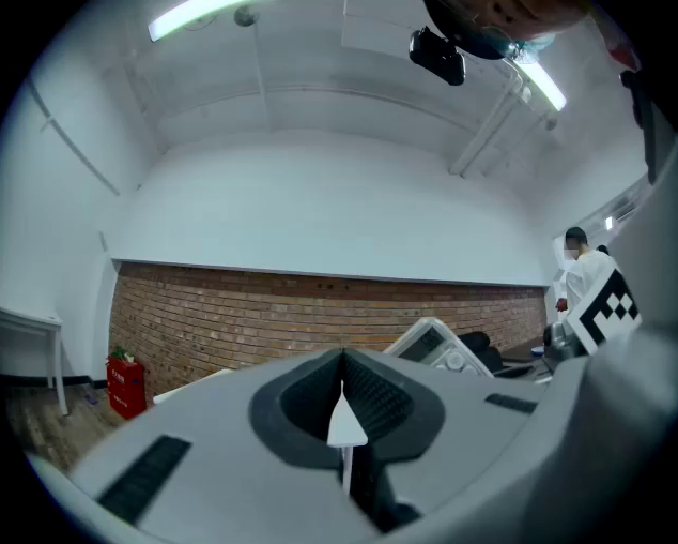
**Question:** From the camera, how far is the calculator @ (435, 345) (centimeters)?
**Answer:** 15.2 centimeters

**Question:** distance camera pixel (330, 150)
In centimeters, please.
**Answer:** 135.0 centimeters

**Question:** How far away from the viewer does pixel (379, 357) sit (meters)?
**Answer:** 0.094 meters

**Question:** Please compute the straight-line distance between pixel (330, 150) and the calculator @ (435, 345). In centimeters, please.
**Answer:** 175.1 centimeters

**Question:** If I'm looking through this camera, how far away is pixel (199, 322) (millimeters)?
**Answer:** 906 millimeters

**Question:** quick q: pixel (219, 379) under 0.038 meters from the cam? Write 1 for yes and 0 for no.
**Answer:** 0

